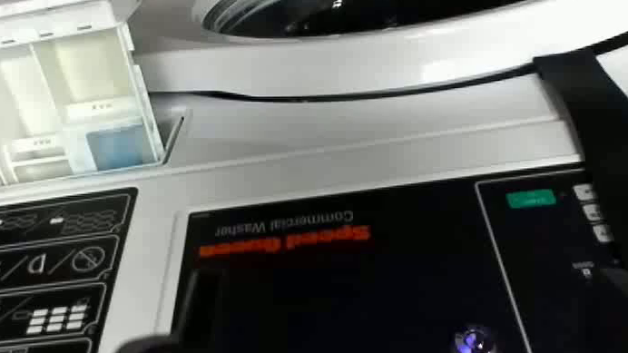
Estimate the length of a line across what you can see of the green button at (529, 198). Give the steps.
True size ≈ 2.4 cm
Edges: (506, 201), (555, 196)
Size in the image = √((555 − 506)² + (201 − 196)²) = 49 px
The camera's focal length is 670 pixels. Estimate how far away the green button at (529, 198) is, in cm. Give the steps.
Depth = focal length × true size ÷ size in the image = 670 × 2.4 ÷ 49 = 32.8 cm
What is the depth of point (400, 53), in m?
0.453
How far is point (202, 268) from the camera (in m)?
0.348
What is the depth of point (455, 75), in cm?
45.6
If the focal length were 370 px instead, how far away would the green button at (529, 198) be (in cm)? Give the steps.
Depth = focal length × true size ÷ size in the image = 370 × 2.4 ÷ 49 = 18.1 cm
